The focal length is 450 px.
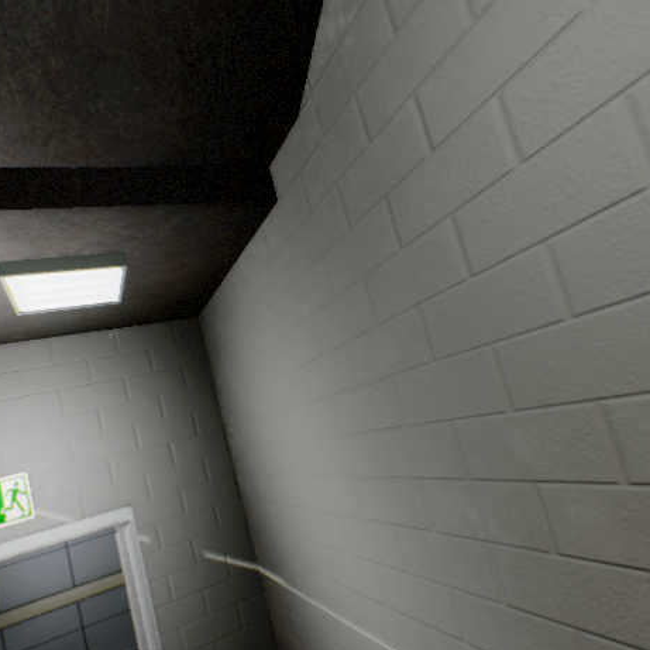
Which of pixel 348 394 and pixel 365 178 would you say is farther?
pixel 348 394

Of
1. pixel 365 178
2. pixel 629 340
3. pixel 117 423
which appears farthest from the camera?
pixel 117 423

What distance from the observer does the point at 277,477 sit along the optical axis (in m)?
2.42

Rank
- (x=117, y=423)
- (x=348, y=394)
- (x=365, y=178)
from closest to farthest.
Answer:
(x=365, y=178) < (x=348, y=394) < (x=117, y=423)

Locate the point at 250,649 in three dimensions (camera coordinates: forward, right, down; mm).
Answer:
(2770, -502, 2179)

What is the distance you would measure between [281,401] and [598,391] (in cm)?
152

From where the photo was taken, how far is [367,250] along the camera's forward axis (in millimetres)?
1489

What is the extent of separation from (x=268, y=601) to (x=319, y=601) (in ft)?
3.03

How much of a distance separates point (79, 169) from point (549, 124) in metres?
1.46

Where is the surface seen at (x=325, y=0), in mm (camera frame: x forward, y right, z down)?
(1517, -14, -987)

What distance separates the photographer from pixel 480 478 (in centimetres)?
120

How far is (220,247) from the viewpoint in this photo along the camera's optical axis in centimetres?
223

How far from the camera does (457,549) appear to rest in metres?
1.30

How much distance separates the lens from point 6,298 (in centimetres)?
204

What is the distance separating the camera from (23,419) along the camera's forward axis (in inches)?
101

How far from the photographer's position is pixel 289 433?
219 cm

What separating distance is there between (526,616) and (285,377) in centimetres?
133

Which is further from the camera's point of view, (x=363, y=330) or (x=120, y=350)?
(x=120, y=350)

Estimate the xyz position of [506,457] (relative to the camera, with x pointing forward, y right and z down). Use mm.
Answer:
(1124, 436, 330)

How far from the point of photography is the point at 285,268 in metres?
1.99

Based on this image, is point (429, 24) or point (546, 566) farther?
point (429, 24)

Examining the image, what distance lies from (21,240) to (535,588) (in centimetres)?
198

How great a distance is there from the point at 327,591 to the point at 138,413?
5.47 feet
